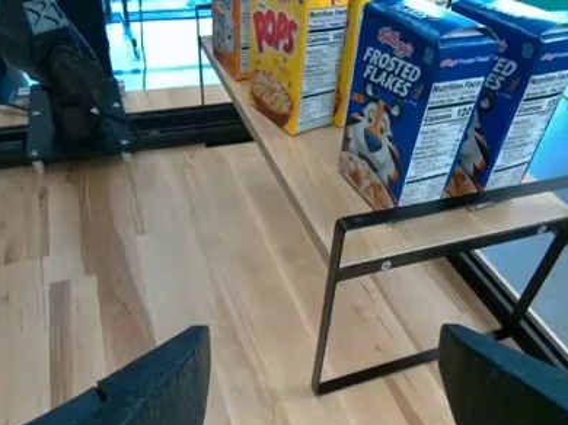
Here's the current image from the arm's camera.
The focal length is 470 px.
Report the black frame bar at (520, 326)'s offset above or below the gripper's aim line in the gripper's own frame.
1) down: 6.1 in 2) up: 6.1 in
1) down: 6.1 in
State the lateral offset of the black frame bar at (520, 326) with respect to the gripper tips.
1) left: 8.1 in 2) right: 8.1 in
2) right: 8.1 in
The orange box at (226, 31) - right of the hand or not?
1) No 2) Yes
1) No
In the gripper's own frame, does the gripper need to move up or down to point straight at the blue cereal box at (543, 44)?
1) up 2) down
1) up
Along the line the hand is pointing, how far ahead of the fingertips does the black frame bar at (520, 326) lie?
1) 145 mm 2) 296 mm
2) 296 mm
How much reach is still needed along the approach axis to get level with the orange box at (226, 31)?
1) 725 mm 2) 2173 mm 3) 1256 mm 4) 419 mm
4) 419 mm
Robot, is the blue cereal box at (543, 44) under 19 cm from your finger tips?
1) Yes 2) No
2) No
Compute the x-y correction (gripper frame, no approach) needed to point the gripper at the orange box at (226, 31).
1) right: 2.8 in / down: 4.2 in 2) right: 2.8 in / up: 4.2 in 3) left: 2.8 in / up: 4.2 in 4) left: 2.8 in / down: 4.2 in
3) left: 2.8 in / up: 4.2 in
